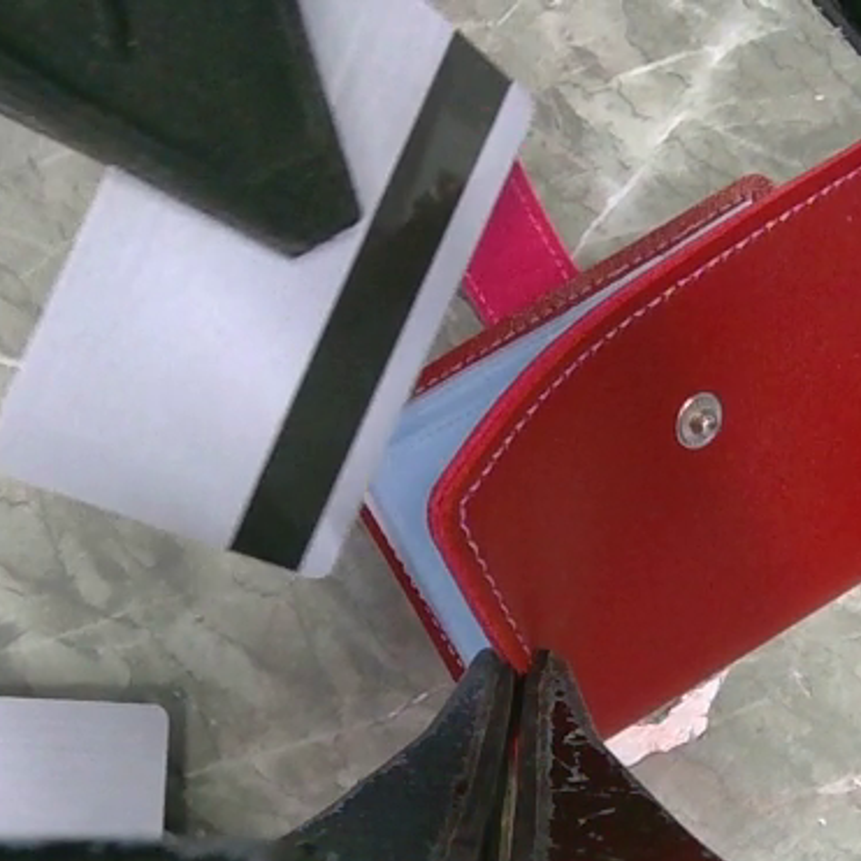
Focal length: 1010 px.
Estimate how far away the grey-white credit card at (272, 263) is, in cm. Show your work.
Physical span ≈ 5.1 cm
Endpoints: (100, 187), (433, 335)
Span in the image = √((433 - 100)² + (335 - 187)²) = 364 px
Depth = focal length × physical span / span in the image = 1010 × 5.1 / 364 = 14.2 cm
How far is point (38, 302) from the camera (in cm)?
20.7
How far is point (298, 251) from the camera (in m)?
0.139
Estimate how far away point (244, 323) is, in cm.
13.8
